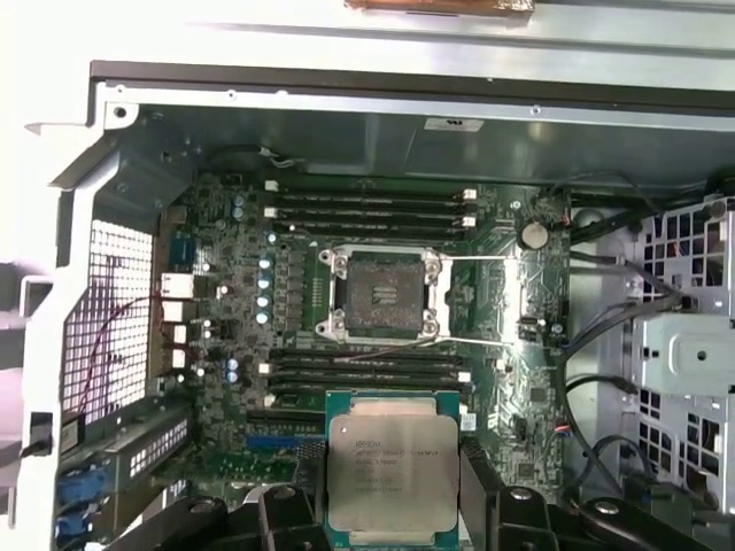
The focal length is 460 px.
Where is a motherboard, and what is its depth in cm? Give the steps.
Pixel: (335, 281)
Edge pixels: (171, 336), (561, 342)
Size in pixels = sqrt((561 - 171)^2 + (342 - 336)^2) = 390 px
Actual size: about 29.5 cm
Distance = focal length * actual size / size in pixels = 460 * 29.5 / 390 = 34.8 cm
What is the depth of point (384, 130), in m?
0.249
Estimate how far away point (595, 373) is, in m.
0.365
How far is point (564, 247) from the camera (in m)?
0.356
